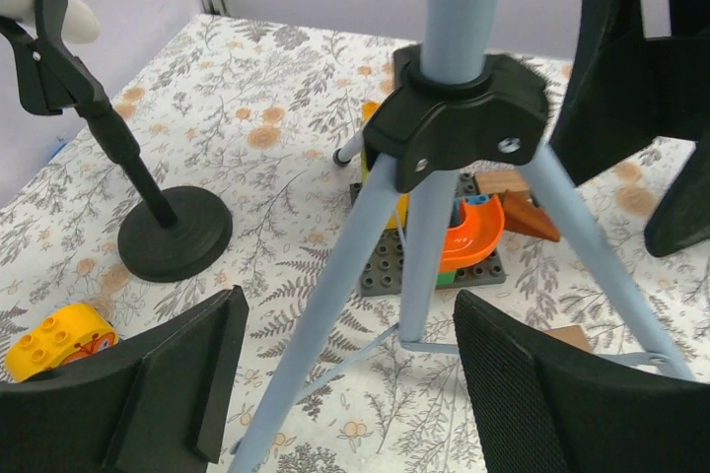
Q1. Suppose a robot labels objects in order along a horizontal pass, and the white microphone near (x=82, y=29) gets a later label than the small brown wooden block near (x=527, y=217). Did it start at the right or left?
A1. right

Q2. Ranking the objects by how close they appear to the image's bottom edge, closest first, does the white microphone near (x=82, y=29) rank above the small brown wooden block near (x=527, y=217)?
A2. no

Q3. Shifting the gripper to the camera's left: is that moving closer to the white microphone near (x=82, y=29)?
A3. yes

